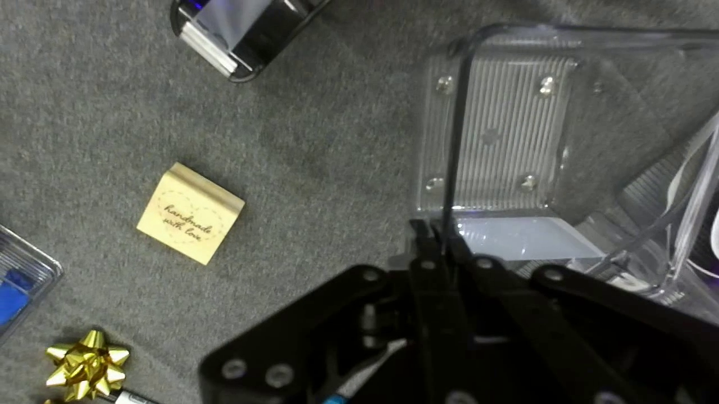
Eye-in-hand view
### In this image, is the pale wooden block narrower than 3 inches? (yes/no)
Yes

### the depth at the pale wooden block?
11.0 inches

